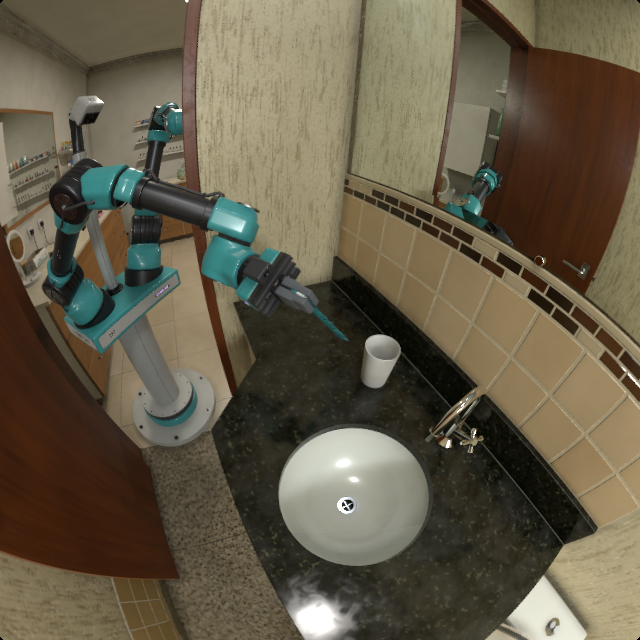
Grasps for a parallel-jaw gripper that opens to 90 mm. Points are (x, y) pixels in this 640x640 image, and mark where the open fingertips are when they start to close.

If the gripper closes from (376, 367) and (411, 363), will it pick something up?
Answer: No

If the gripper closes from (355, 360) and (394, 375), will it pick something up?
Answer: Yes

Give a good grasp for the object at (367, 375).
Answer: [[356, 361], [398, 372]]

